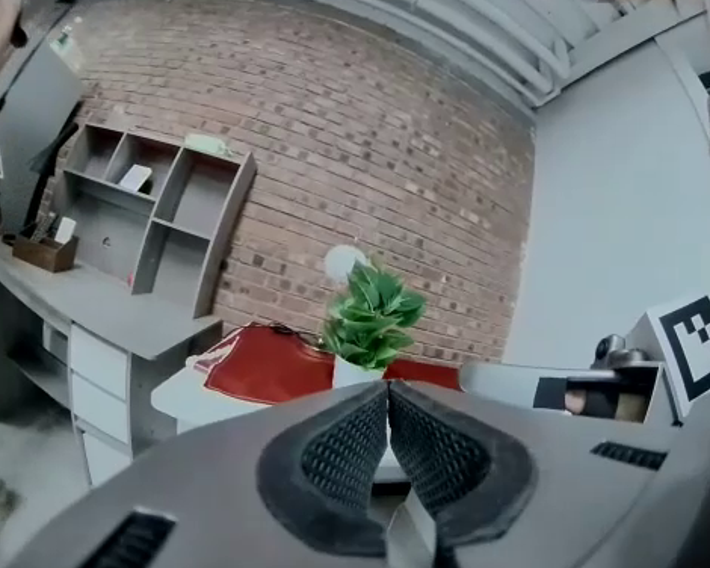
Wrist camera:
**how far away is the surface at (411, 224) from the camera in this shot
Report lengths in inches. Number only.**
38

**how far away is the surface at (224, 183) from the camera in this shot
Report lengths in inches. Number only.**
32

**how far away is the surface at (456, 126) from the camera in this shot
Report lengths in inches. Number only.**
40

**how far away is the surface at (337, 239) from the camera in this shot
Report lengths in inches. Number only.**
36

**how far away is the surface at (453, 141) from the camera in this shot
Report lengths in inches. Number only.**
40

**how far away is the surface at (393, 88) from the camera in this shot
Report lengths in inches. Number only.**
37

